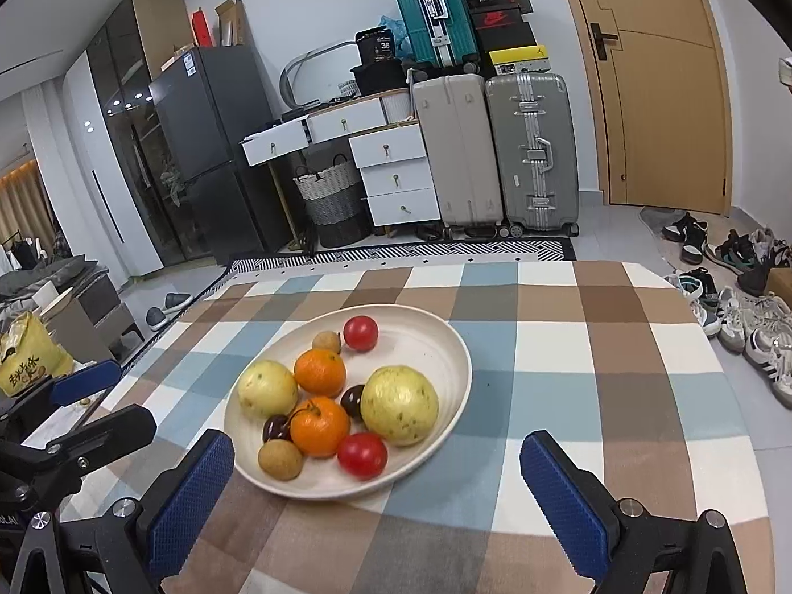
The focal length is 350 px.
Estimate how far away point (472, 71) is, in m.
1.325
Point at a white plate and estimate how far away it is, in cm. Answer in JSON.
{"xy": [416, 337], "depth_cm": 33.8}
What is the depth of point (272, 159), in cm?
180.6
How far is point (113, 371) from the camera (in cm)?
18.5
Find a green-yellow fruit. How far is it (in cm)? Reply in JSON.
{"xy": [400, 404], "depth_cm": 22.2}
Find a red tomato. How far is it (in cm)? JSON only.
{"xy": [362, 453], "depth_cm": 22.0}
